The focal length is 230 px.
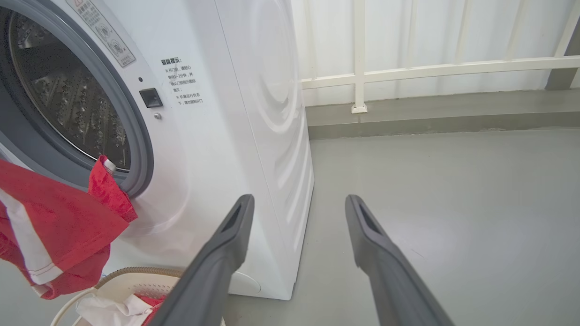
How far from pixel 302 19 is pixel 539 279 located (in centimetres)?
125.9

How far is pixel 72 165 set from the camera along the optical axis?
0.466 m

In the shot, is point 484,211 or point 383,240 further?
point 484,211

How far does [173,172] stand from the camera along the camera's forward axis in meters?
0.357

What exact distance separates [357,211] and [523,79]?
159.4 cm

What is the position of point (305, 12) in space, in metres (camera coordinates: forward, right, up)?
(1.111, 0.068, 0.696)

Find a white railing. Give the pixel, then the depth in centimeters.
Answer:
(414, 70), 110.4 centimeters

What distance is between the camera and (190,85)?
254 mm

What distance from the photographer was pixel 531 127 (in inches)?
37.72

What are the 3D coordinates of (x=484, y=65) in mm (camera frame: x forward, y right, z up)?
(1041, 880, 443)

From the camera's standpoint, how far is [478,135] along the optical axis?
99.6cm

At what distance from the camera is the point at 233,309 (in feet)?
1.696

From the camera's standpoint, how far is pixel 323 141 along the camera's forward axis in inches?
46.90

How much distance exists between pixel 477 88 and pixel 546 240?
3.069ft

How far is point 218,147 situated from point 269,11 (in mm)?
286

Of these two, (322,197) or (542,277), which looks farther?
(322,197)

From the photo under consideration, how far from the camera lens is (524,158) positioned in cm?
82.0

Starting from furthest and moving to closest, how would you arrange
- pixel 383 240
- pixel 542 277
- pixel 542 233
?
pixel 542 233
pixel 542 277
pixel 383 240
